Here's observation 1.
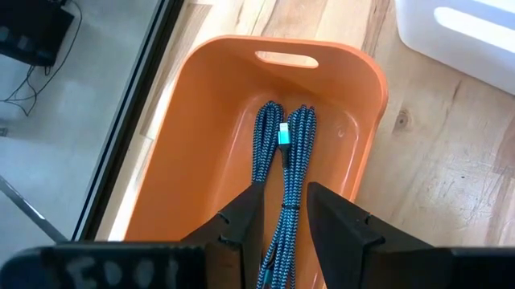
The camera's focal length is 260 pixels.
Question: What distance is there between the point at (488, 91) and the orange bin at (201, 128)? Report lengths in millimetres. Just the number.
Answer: 214

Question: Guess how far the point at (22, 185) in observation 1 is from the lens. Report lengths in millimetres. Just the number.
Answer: 2011

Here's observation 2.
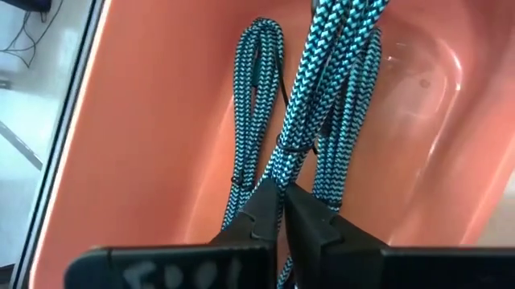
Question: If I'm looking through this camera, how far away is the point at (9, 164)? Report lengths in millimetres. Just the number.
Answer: 2121

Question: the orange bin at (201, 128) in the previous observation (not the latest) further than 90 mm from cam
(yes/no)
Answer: yes

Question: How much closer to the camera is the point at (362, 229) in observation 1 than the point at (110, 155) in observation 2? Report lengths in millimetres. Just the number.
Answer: 48

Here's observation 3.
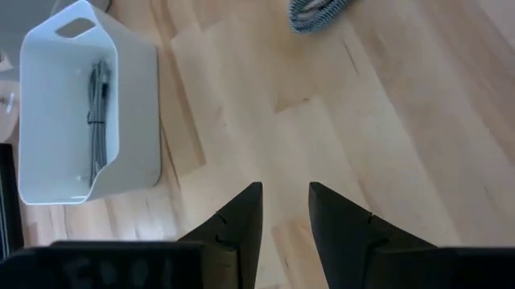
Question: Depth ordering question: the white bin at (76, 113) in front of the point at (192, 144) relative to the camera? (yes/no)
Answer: no

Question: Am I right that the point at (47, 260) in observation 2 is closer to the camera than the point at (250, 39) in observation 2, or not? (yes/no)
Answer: yes

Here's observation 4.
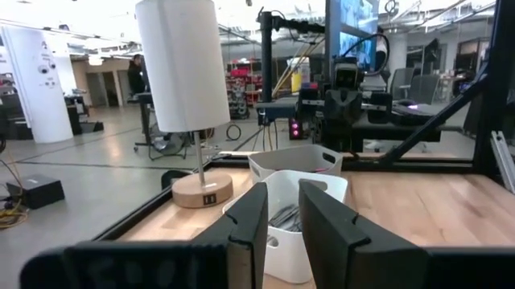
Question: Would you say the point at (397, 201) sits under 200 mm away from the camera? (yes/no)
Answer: no

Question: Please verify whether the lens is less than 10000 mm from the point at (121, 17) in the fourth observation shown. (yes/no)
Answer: yes

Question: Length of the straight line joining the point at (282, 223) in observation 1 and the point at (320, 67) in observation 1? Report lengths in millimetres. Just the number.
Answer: 121

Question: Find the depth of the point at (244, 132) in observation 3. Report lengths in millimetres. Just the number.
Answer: 250

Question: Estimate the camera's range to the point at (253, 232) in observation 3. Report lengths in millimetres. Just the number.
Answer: 80

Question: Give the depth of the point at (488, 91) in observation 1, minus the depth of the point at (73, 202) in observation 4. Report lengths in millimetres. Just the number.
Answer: -2473

